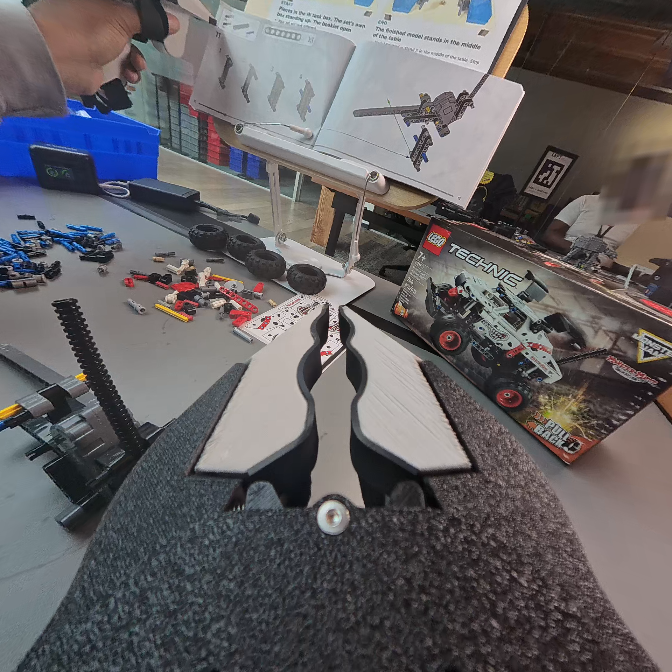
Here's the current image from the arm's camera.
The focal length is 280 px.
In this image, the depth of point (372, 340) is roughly 10.7 centimeters.
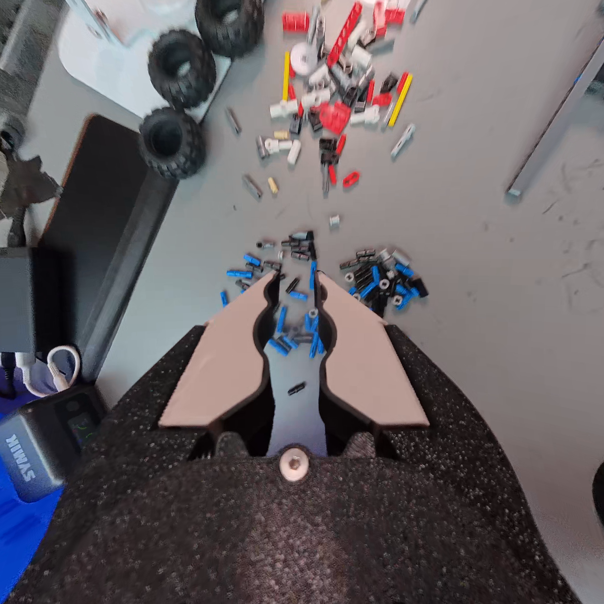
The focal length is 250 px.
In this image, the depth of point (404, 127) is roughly 21.4 centimeters.
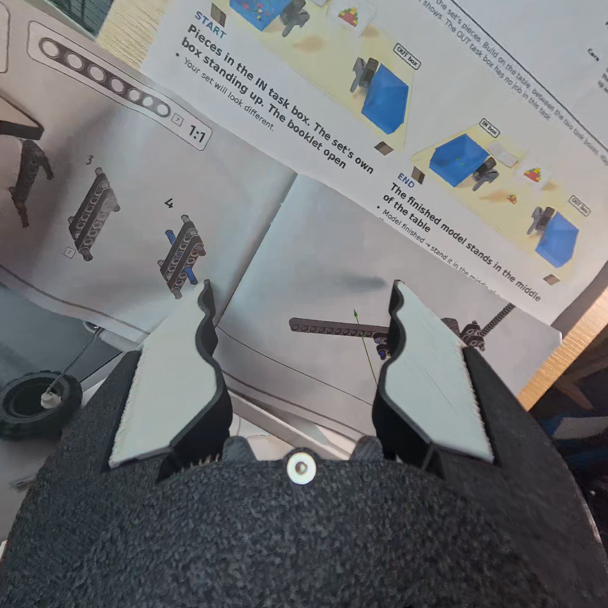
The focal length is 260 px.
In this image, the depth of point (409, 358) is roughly 8.3 centimeters.
